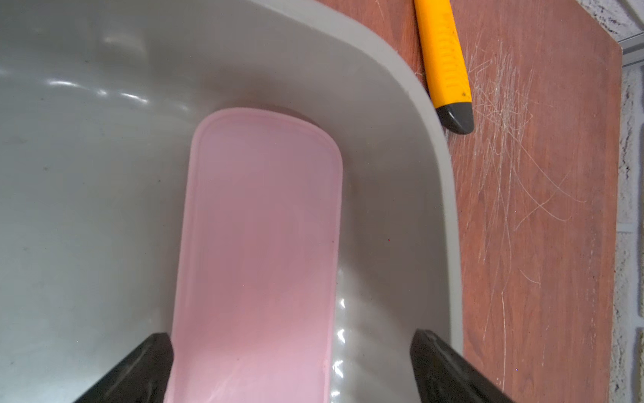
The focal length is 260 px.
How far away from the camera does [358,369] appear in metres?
0.14

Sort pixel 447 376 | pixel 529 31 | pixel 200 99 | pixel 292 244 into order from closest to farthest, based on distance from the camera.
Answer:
pixel 447 376, pixel 200 99, pixel 292 244, pixel 529 31

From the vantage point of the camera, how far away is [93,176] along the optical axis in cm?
9.0

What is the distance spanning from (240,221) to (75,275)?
2.54 inches

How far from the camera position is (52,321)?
0.08m

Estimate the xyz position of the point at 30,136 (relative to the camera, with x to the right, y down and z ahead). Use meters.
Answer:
(-0.105, -0.022, 0.081)

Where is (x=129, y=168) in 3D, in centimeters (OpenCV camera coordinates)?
(-7.9, -1.3, 9.6)

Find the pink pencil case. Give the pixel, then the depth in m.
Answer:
(256,255), 0.120 m

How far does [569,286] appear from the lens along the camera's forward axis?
1.107ft

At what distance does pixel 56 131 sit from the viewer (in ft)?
0.28

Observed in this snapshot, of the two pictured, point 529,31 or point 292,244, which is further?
point 529,31

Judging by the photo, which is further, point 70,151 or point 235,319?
point 235,319

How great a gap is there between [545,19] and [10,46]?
44.8 cm

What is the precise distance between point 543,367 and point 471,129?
268 mm

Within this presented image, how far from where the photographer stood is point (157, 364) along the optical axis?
0.08m

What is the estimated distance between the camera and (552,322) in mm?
315

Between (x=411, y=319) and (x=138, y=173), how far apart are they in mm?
136

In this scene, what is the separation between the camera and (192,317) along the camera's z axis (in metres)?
0.10
